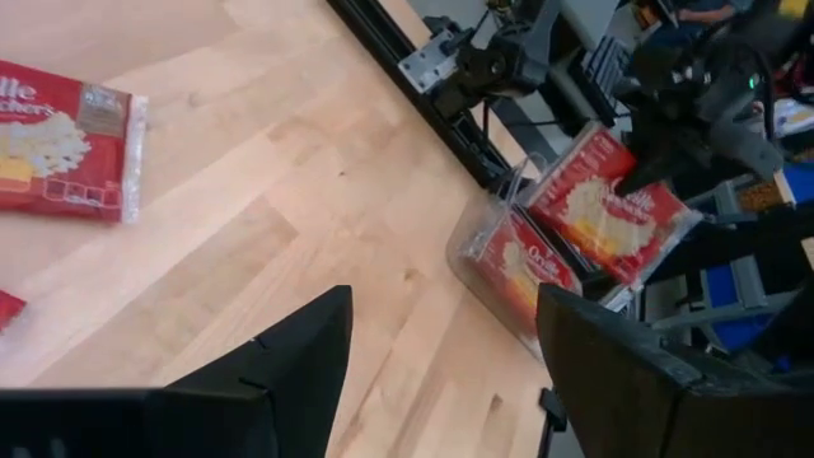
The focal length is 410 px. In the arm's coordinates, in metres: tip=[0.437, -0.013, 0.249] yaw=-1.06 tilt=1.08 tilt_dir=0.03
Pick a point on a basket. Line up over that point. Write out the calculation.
Basket: pixel (517, 260)
Going straight down, the gripper lands at: (182, 409)
Gap right in the picture ≈ 0.298 m
Gap up in the picture ≈ 0.184 m
Picture right, in the arm's axes = (cos(yaw), sin(yaw)) = (cos(-1.06), sin(-1.06)) = (0.489, -0.872)
Picture up, in the arm's axes = (-sin(yaw), cos(yaw)) = (0.872, 0.489)
Move = gap right × picture right + gap up × picture up = 0.298 × (0.489, -0.872) + 0.184 × (0.872, 0.489) = (0.306, -0.170) m
Target = tip + move = (0.437, -0.013) + (0.306, -0.170) = (0.743, -0.183) m
Distance to move = √(0.306² + (-0.170)²) = 0.350 m
Lined up to begin with (within 0.02 m)? 0.350 ≥ 0.02, so no
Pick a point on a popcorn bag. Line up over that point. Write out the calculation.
Popcorn bag: pixel (611, 209)
Going straight down, the gripper lands at: (182, 409)
Gap right in the picture ≈ 0.303 m
Gap up in the picture ≈ 0.198 m
Picture right, in the arm's axes = (cos(yaw), sin(yaw)) = (cos(-1.06), sin(-1.06)) = (0.489, -0.872)
Picture up, in the arm's axes = (-sin(yaw), cos(yaw)) = (0.872, 0.489)
Move = gap right × picture right + gap up × picture up = 0.303 × (0.489, -0.872) + 0.198 × (0.872, 0.489) = (0.321, -0.167) m
Target = tip + move = (0.437, -0.013) + (0.321, -0.167) = (0.758, -0.180) m
Distance to move = √(0.321² + (-0.167)²) = 0.362 m
Lined up to begin with (within 0.02 m)? 0.362 ≥ 0.02, so no
